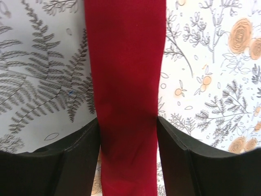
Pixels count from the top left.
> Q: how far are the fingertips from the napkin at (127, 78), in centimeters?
4.1 centimeters
